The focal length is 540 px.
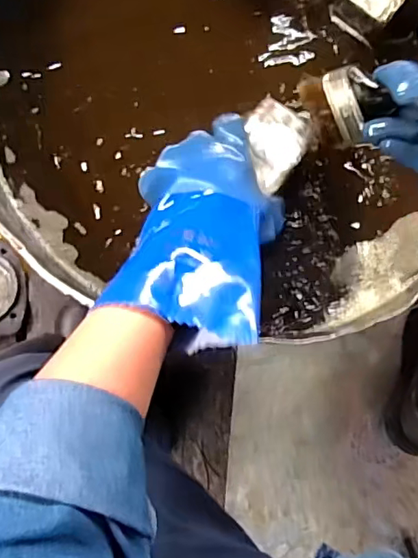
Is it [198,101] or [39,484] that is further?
[198,101]

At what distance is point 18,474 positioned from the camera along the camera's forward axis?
0.944 ft

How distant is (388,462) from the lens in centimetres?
79.6

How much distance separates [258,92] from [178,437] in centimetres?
50.9

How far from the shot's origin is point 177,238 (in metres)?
0.369

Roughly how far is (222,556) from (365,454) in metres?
0.415

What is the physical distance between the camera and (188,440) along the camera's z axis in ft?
2.648

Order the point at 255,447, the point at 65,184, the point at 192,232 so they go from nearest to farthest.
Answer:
the point at 192,232
the point at 65,184
the point at 255,447

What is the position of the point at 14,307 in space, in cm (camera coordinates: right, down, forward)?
(-28.0, 3.9, 79.8)

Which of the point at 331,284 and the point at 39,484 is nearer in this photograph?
the point at 39,484

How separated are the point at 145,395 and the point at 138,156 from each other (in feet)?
0.883

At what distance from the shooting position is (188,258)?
0.360 meters

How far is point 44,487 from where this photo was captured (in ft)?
0.940

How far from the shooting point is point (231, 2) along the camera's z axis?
21.57 inches

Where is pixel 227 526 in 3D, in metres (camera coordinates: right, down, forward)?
(0.017, 0.210, 0.474)

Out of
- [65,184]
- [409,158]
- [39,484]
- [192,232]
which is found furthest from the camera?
[65,184]

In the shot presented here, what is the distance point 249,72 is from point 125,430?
1.253 feet

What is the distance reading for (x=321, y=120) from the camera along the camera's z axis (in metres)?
0.488

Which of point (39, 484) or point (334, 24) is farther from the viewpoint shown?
point (334, 24)

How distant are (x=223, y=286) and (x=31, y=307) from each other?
531 millimetres

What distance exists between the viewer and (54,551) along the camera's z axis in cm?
28.3

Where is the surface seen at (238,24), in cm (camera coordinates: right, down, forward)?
(3.2, -26.8, 54.6)

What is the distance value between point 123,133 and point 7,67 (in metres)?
0.135
